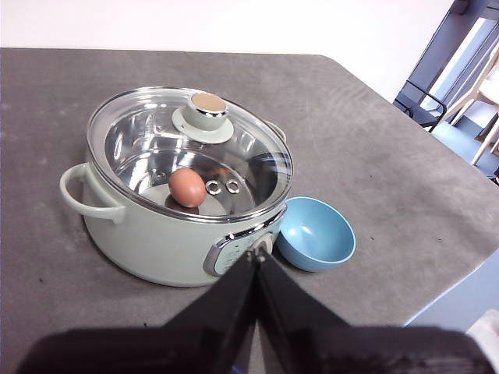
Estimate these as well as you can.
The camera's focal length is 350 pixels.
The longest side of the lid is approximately 23.1 cm.
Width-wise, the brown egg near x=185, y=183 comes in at 5.2 cm.
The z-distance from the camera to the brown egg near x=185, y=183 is 43.9 cm.
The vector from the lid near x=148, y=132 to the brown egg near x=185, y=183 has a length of 9.2 cm.
